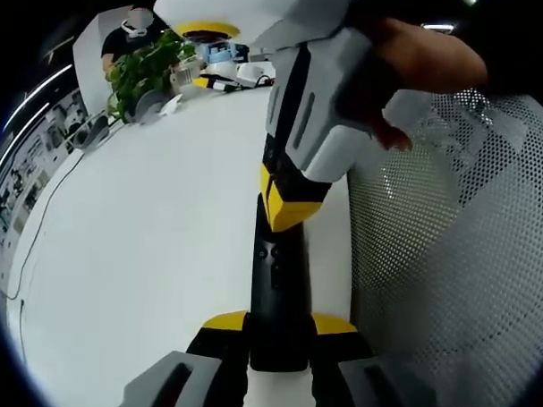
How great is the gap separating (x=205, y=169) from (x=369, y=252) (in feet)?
0.69

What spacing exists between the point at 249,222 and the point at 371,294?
12.5 cm

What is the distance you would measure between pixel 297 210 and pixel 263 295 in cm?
6.0

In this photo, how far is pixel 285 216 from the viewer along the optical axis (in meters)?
0.12

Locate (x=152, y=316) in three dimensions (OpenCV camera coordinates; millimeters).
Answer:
(-103, 91, 115)

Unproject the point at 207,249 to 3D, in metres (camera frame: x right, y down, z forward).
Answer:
(-0.058, 0.040, 0.158)

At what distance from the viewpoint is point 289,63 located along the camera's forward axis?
0.09m

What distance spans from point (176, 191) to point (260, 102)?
30.1 centimetres

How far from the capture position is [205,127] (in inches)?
12.70

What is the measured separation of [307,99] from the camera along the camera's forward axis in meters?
0.07

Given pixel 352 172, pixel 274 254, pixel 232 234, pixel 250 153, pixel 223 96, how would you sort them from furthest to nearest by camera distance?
pixel 223 96 → pixel 250 153 → pixel 352 172 → pixel 232 234 → pixel 274 254

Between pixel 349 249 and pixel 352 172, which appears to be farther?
pixel 352 172

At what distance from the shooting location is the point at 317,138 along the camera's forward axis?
0.07m

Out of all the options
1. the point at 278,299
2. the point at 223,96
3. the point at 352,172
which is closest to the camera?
the point at 278,299

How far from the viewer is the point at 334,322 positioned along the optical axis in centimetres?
8.2

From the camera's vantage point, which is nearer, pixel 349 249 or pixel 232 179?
pixel 349 249

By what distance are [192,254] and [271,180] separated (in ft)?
0.32

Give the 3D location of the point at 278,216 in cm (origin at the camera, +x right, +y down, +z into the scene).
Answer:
(0.5, 0.8, 11.9)

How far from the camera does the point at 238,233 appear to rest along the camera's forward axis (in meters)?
0.17

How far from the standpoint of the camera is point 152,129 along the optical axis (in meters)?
0.37

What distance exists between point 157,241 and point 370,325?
0.20m

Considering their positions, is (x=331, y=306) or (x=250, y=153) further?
(x=250, y=153)

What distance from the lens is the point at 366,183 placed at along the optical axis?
181mm
